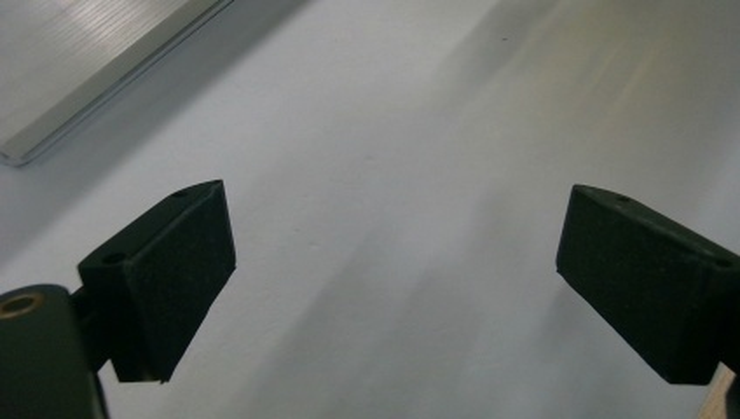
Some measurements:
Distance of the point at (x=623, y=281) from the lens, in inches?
It's about 3.0 inches away.
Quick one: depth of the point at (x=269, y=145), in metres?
It's 0.167 metres away.
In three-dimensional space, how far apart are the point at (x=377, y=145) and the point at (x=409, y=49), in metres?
I get 0.057 metres.
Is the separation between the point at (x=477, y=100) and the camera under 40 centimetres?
yes
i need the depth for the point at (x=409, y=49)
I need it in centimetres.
Its depth is about 18.2 centimetres.
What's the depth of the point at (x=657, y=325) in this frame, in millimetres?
The point at (x=657, y=325) sits about 69 millimetres away.
